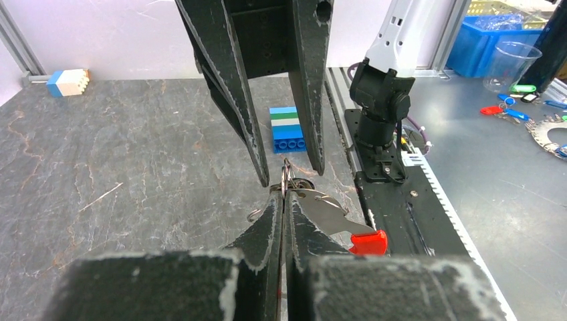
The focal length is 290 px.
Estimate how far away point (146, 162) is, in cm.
48.8
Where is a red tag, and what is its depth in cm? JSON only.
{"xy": [369, 243], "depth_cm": 17.0}
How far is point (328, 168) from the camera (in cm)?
48.6
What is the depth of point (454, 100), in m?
0.644
